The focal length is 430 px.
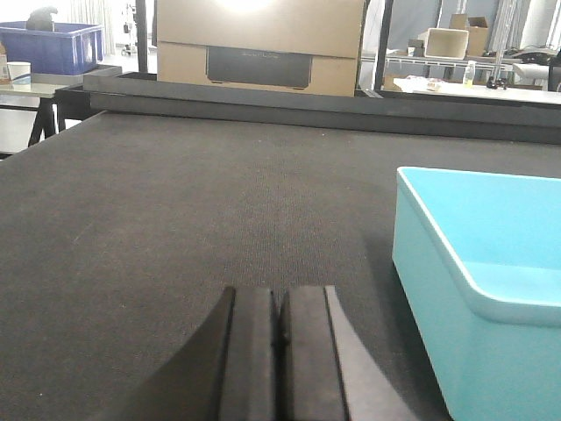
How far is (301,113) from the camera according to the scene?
3.278 feet

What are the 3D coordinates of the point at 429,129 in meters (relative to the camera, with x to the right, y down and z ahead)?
(0.372, -0.145, 1.013)

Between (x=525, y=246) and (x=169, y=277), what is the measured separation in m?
0.364

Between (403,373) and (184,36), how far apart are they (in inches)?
33.52

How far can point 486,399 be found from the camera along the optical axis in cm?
25.4

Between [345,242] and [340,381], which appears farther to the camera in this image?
[345,242]

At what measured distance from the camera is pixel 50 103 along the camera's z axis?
1.381 meters

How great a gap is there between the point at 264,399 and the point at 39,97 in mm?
1510

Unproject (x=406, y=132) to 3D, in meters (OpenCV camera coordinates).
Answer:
(0.318, -0.138, 1.015)

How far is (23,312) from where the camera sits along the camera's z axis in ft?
1.120

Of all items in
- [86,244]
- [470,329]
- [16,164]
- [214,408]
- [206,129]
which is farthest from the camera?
[206,129]

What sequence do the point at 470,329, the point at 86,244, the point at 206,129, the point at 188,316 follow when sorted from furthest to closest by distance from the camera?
the point at 206,129 → the point at 86,244 → the point at 188,316 → the point at 470,329

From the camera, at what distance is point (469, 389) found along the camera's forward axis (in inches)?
10.09

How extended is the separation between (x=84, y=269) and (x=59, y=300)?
47mm

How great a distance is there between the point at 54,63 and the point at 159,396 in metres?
1.641

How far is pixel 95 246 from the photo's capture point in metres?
0.441

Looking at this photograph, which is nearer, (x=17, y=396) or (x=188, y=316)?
(x=17, y=396)

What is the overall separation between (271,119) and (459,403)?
802 millimetres

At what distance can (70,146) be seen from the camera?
2.503 ft

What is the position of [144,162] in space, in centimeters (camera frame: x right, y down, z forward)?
(-20.3, -4.7, 70.0)

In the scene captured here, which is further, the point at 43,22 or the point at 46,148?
the point at 43,22

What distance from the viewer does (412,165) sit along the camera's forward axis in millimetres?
786

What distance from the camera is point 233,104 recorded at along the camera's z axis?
3.243ft
